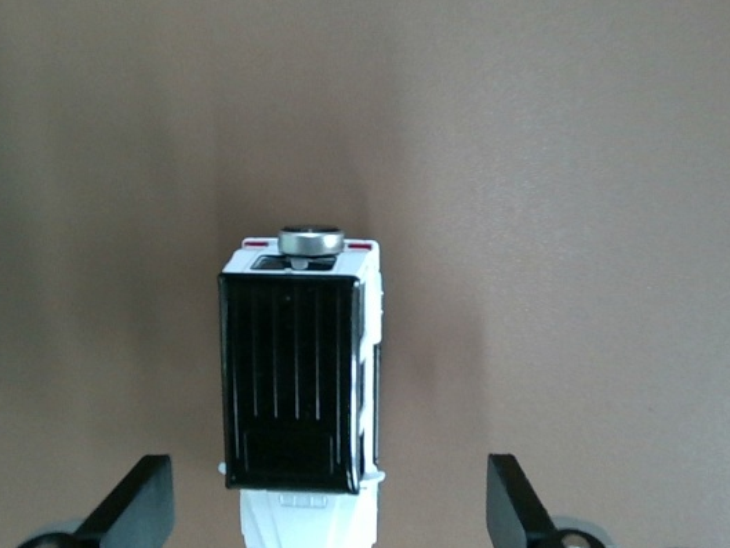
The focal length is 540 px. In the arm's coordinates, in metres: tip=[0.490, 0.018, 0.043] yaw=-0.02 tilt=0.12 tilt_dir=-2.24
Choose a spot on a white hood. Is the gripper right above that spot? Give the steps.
White hood: pixel (305, 533)
Where the gripper would land: (330, 465)
Offset right in the picture ≈ -0.009 m
Offset up in the picture ≈ -0.026 m
Picture right, in the arm's axes = (cos(yaw), sin(yaw)) = (cos(-0.02), sin(-0.02)) = (1.000, -0.020)
Picture up, in the arm's axes = (-sin(yaw), cos(yaw)) = (0.020, 1.000)
Move = offset right × picture right + offset up × picture up = -0.009 × (1.000, -0.020) + (-0.026) × (0.020, 1.000) = (-0.010, -0.026) m
Goal = tip + move = (0.490, 0.018) + (-0.010, -0.026) = (0.480, -0.008) m
Distance to move = √((-0.010)² + (-0.026)²) = 0.028 m
Lined up (within 0.02 m)? 0.028 ≥ 0.02, so no
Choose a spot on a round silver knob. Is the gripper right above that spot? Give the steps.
Round silver knob: pixel (311, 243)
Where the gripper would land: (330, 465)
Offset right in the picture ≈ -0.005 m
Offset up in the picture ≈ 0.067 m
Picture right, in the arm's axes = (cos(yaw), sin(yaw)) = (cos(-0.02), sin(-0.02)) = (1.000, -0.020)
Picture up, in the arm's axes = (-sin(yaw), cos(yaw)) = (0.020, 1.000)
Move = offset right × picture right + offset up × picture up = -0.005 × (1.000, -0.020) + 0.067 × (0.020, 1.000) = (-0.004, 0.067) m
Goal = tip + move = (0.490, 0.018) + (-0.004, 0.067) = (0.486, 0.085) m
Distance to move = √((-0.004)² + 0.067²) = 0.067 m
Lined up (within 0.02 m)? 0.067 ≥ 0.02, so no
